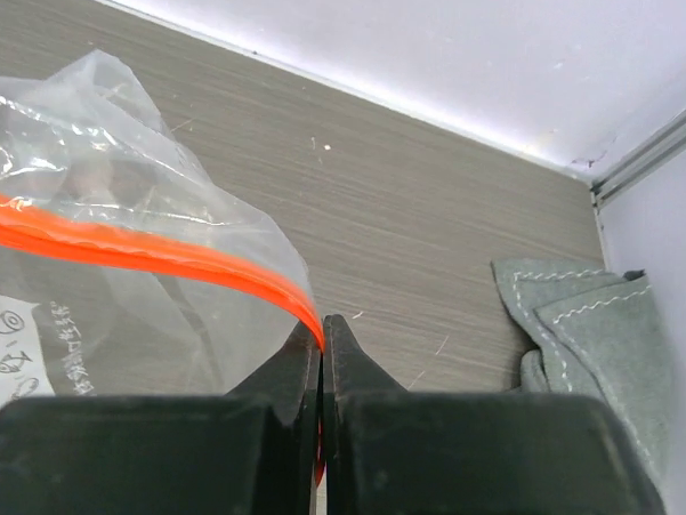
How far is it from the spot at pixel [626, 63] over to the spot at pixel [524, 99] in meters? Close to 0.117 m.
What depth does the camera see the spot at pixel [229, 7] at in meters? Looks like 0.550 m.
depth of the spot at pixel [626, 63]
In meters, please. About 0.556 m.
What is the depth value of the spot at pixel [424, 22] in meters? It's 0.541 m away.
Estimate depth: the spot at pixel [524, 198]. In meters, please. The depth is 0.607 m.
